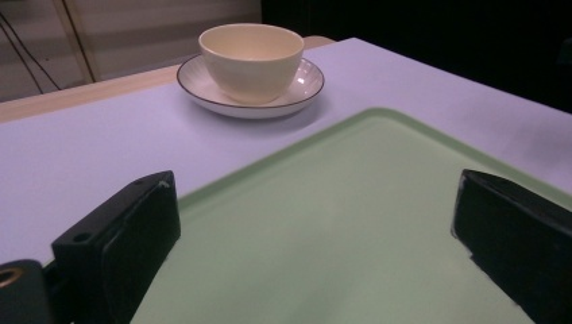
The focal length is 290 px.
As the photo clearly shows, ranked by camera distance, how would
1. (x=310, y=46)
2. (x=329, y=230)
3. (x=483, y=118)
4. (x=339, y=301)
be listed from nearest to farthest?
(x=339, y=301) < (x=329, y=230) < (x=483, y=118) < (x=310, y=46)

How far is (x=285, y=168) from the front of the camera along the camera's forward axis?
27.6 cm

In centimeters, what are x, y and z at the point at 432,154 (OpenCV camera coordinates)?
(15.6, -0.8, 31.2)

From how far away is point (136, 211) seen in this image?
0.07 metres

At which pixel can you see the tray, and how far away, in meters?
(364, 182), 0.269 meters

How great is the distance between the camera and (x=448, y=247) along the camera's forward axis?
22.3cm

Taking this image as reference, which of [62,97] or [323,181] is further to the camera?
[62,97]

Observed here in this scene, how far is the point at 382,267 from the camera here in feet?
0.67

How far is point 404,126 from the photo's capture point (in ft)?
1.15

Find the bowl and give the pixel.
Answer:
(250,60)

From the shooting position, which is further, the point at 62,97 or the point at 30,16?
the point at 30,16

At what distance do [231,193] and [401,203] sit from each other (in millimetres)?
147

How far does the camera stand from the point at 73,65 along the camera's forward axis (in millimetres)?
1278

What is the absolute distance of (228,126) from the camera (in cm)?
33.0

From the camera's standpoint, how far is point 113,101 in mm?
352

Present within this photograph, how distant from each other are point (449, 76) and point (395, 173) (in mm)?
302

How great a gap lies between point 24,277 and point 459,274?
0.24 m

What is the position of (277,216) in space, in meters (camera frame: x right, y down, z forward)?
(-0.007, 0.043, 0.232)

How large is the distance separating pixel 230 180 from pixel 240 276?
84 millimetres
